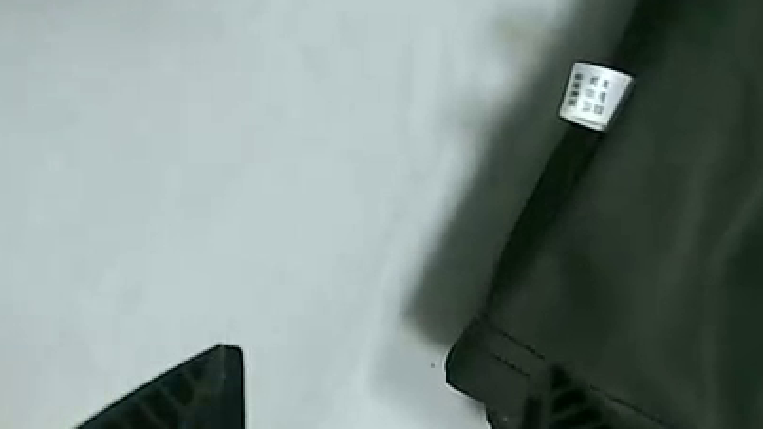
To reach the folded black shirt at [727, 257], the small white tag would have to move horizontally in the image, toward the right.
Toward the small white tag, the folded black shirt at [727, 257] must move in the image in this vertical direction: up.
